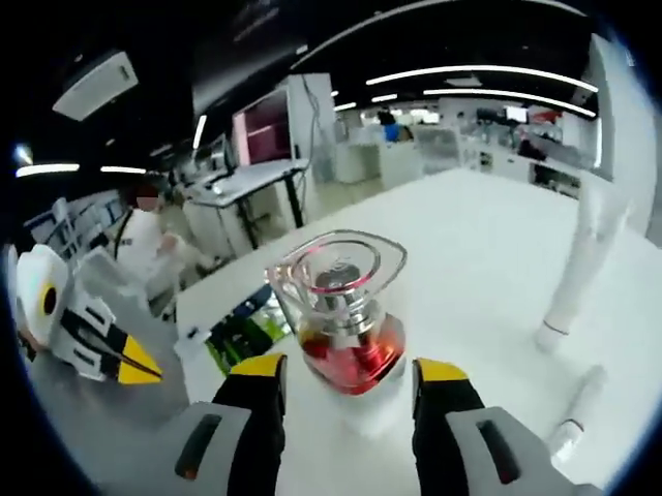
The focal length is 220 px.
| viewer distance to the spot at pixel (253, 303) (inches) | 12.0 |
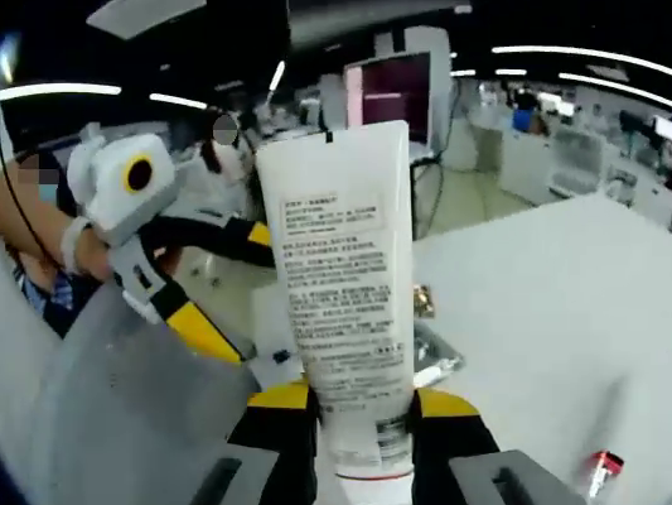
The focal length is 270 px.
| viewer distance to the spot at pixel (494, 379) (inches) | 8.7 |
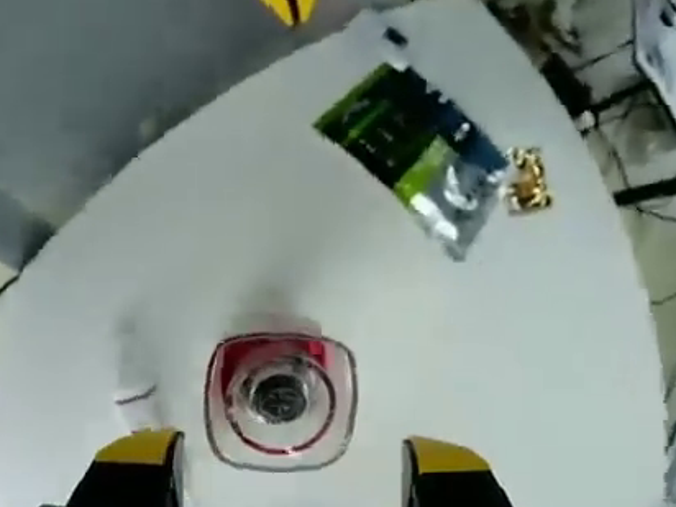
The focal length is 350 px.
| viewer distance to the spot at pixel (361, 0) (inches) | 13.0 |
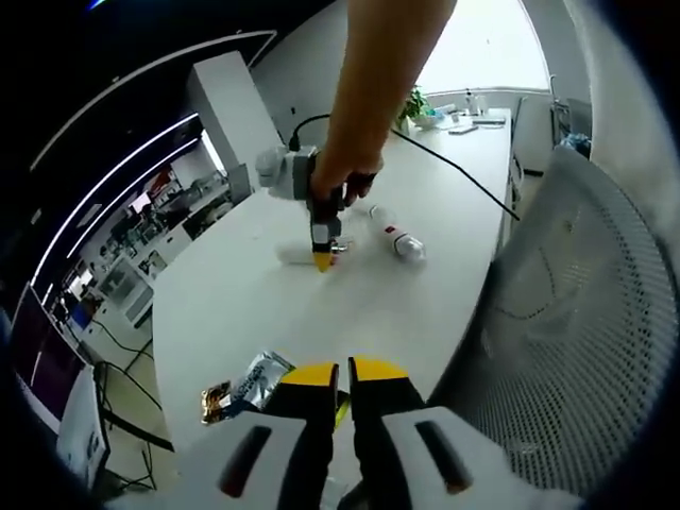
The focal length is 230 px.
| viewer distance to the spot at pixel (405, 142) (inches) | 35.5 |
